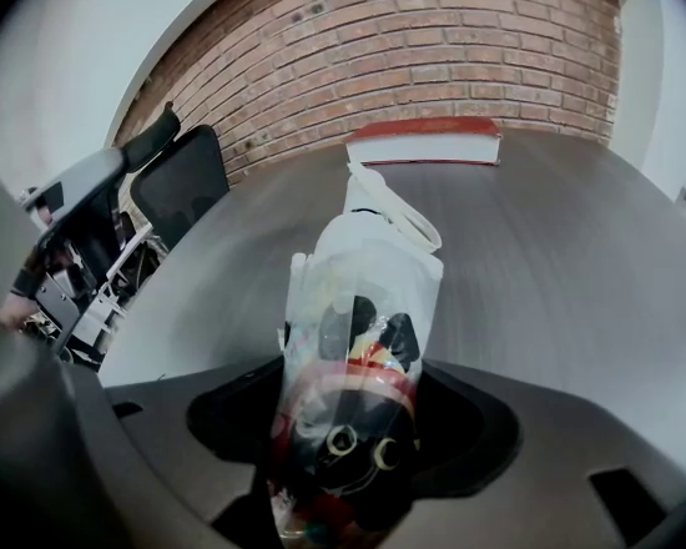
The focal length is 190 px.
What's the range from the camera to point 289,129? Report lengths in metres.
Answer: 0.599 m
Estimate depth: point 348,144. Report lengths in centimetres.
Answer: 31.2 cm
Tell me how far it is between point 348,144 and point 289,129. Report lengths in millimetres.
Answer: 472 mm
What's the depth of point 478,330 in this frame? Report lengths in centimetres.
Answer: 11.3 cm
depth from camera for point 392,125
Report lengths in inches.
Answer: 12.6 in
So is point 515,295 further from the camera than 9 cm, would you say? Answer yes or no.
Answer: Yes
